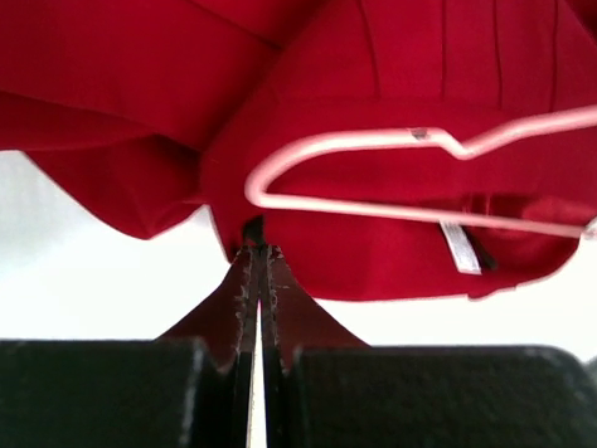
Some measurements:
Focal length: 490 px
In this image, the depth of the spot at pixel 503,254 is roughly 12.6 inches.
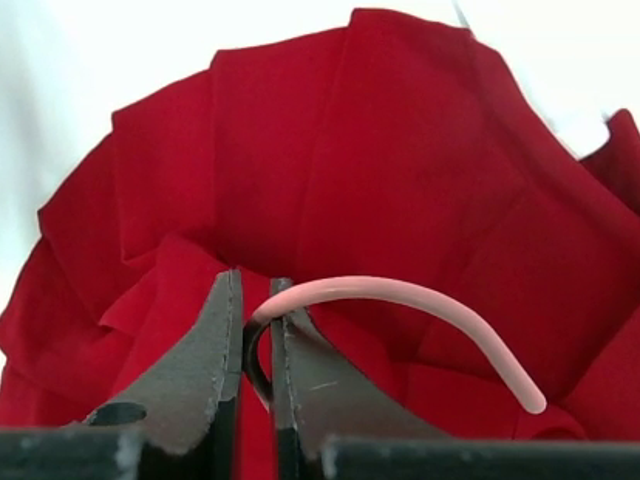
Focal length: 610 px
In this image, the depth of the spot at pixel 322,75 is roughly 14.3 inches.
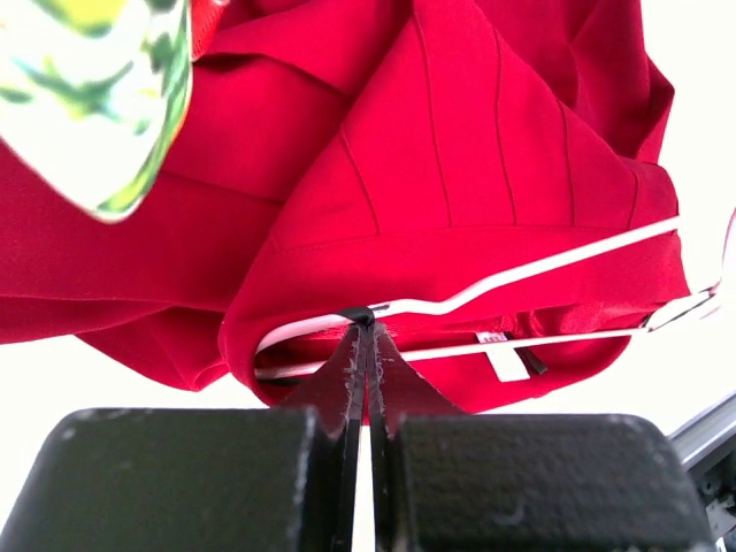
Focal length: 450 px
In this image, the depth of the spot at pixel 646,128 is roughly 12.2 inches.
